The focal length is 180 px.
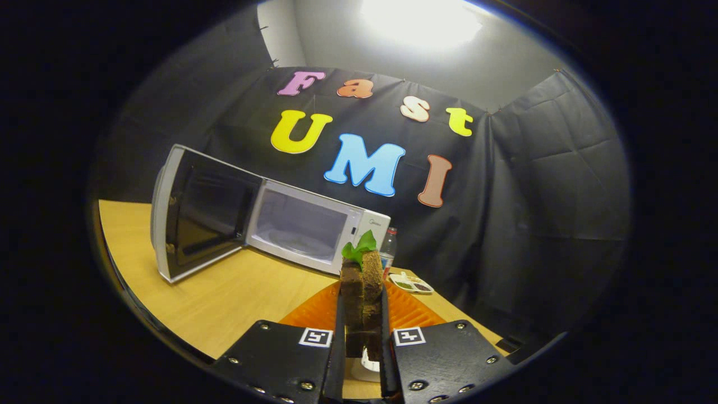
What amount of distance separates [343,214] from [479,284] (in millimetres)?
801

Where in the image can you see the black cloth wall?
(538, 184)

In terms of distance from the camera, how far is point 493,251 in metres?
0.736

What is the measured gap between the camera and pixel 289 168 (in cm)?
81.6

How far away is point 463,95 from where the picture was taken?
1.009m

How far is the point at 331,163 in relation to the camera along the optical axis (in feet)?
2.734

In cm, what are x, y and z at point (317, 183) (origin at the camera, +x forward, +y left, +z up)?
(82.2, 21.3, 13.4)

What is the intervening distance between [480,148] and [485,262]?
0.768 meters

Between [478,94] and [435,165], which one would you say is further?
[478,94]

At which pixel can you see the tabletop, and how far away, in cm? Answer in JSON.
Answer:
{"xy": [224, 297], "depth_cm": 18.5}

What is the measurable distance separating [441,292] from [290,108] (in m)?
1.448

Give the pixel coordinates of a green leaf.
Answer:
(359, 248)

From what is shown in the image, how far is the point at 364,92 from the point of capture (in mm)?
913

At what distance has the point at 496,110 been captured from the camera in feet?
3.314

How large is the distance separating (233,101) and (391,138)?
3.599 feet

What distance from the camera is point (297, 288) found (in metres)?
0.335

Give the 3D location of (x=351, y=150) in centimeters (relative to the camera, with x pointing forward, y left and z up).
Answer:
(84.8, 5.8, 32.8)

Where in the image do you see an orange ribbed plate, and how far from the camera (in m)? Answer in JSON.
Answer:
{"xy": [314, 312], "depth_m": 0.088}

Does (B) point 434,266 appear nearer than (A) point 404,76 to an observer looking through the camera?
Yes

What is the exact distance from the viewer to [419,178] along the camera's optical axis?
87.1 cm
